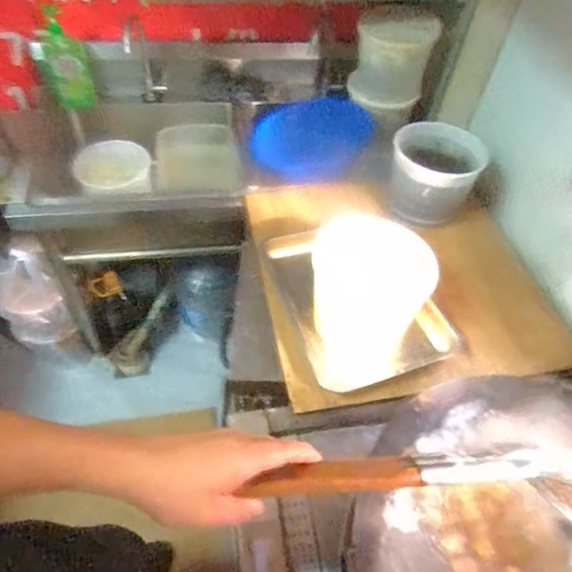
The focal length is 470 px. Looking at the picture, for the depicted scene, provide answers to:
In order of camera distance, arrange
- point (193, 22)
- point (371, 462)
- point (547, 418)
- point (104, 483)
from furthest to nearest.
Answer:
point (193, 22)
point (547, 418)
point (371, 462)
point (104, 483)

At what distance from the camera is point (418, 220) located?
114.3cm

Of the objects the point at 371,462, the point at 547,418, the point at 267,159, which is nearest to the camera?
the point at 371,462

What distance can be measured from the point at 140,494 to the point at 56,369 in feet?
4.752

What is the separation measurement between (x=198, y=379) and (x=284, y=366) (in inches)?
37.90

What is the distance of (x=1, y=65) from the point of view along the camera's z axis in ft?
4.429

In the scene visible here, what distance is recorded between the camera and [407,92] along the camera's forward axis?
1.298 m

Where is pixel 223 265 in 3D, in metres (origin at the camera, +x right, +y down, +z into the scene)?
(-0.209, -0.070, 1.560)

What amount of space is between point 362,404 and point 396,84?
902mm

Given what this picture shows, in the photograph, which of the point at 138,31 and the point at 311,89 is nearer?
the point at 138,31

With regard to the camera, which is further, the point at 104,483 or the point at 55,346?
the point at 55,346

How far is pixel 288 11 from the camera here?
125.7 cm

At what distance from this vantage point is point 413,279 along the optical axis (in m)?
0.788

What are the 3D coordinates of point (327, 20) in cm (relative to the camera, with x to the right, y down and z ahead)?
(11.0, -70.3, 124.1)

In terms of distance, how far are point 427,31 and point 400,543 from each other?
1.144 m

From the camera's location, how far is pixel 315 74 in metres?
1.437

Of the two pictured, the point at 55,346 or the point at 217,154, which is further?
the point at 55,346

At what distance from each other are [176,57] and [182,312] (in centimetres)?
80.8

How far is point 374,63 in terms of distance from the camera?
124.7 centimetres

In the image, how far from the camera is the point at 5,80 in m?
1.385

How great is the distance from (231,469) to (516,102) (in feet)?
3.687

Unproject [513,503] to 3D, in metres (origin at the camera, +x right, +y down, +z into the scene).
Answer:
(0.314, 0.300, 0.648)

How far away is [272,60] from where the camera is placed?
1415 mm
